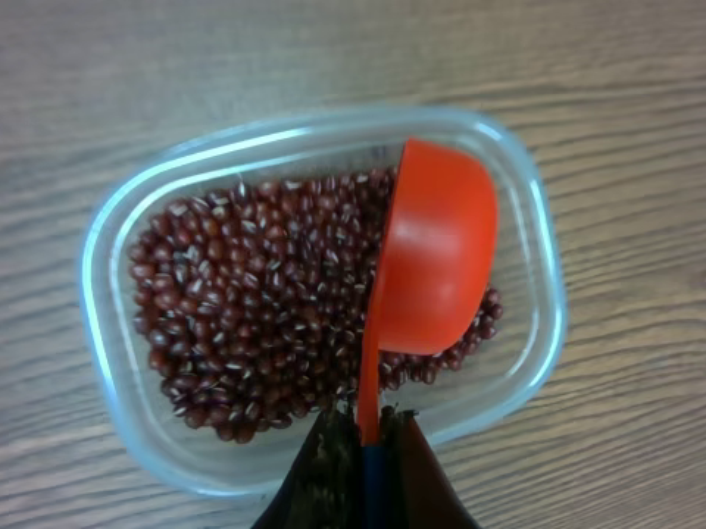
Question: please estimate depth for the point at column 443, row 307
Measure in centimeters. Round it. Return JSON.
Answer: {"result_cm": 12}

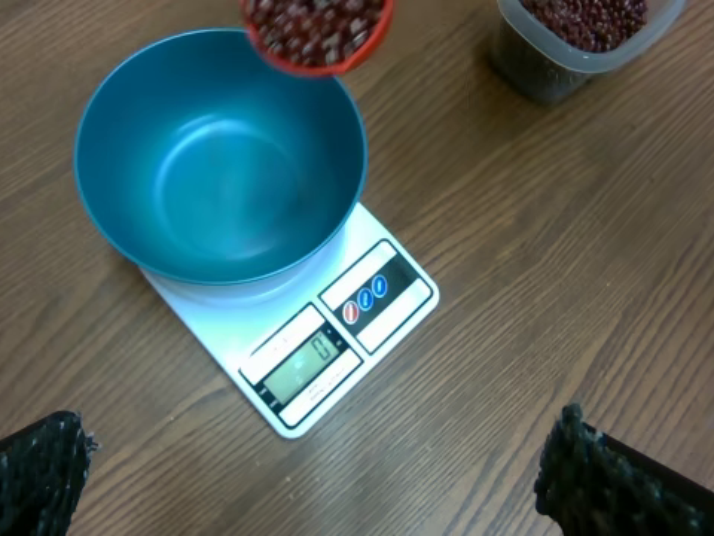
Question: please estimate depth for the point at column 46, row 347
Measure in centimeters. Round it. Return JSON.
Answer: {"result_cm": 32}

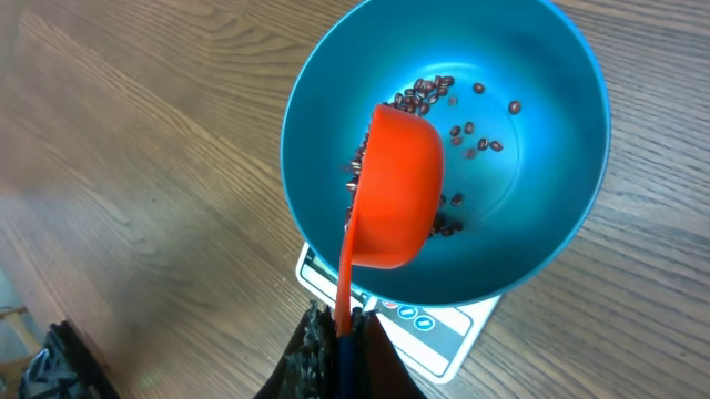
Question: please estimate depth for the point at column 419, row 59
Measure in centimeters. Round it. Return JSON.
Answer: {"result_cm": 23}

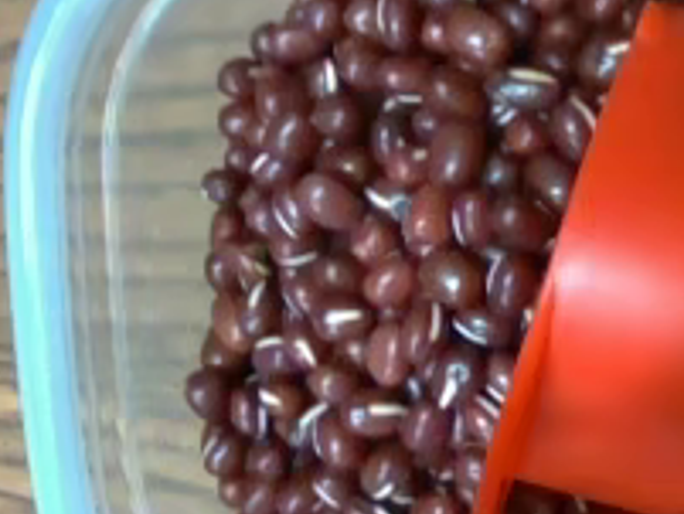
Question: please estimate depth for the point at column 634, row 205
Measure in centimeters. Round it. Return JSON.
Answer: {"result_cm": 11}

